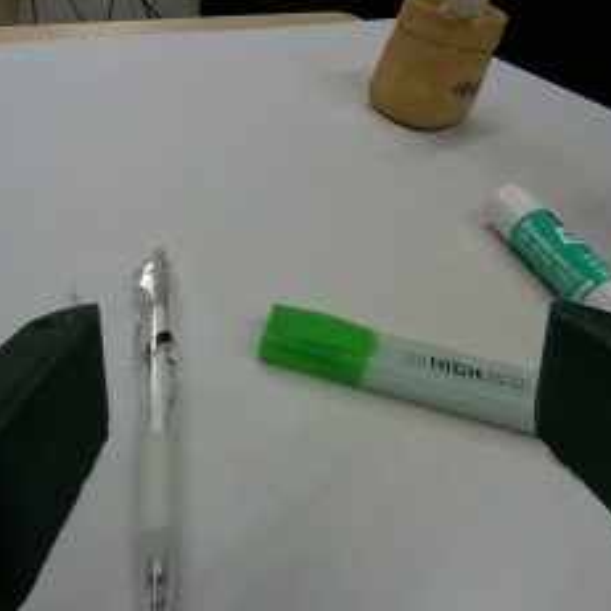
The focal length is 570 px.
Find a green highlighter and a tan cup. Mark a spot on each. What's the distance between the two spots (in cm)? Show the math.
Green highlighter: pixel (313, 342), depth ≈ 20.9 cm
Tan cup: pixel (440, 48), depth ≈ 37.7 cm
Difference across the image ≈ 20.3 cm
Depth difference = 37.7 - 20.9 = 16.8 cm
Straight-line distance = √(difference across the image² + depth difference²) = √(20.3² + 16.8²) = 26.4 cm
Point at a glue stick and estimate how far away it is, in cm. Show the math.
Location: (583, 279)
Opposite edges: (546, 279), (581, 240)
Apparent size = √((581 - 546)² + (279 - 240)²) = 52 px
Actual size ≈ 2.4 cm
Depth = focal length · actual size / apparent size = 570 · 2.4 / 52 = 26.3 cm
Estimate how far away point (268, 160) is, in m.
0.340
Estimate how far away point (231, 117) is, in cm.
37.6
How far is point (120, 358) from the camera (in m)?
0.204
